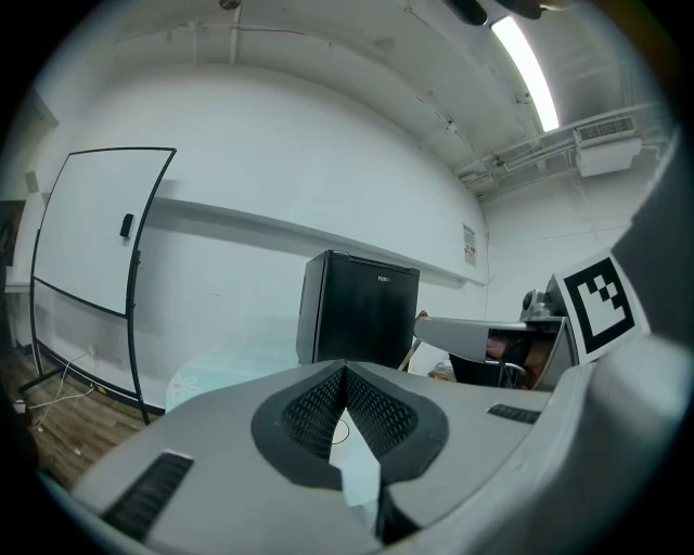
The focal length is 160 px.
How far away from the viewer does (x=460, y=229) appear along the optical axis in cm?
182.7

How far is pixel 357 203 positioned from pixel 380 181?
34.8cm

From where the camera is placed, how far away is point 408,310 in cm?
61.8

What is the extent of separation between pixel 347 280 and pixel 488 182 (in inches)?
122.13

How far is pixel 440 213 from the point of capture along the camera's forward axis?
5.330ft

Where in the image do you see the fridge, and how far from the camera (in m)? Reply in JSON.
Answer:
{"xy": [358, 308], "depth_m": 0.524}

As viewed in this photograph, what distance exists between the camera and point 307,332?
0.590 meters

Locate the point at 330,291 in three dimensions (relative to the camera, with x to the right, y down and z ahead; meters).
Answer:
(-0.051, 0.039, 0.490)

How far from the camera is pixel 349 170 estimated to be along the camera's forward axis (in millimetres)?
1112

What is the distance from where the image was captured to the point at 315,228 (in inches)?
38.75

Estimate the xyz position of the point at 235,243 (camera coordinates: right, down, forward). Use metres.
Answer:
(-0.689, -0.217, 0.892)

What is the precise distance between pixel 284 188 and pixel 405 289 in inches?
35.60

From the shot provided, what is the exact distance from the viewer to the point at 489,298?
2124 mm

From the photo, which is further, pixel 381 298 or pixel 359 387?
pixel 381 298

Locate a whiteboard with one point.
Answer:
(92, 232)

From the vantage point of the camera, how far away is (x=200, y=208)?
0.729 m

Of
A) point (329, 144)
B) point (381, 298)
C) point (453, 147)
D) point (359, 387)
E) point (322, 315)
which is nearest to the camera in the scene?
point (359, 387)

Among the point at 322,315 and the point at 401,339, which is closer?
the point at 322,315

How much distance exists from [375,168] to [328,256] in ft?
3.836
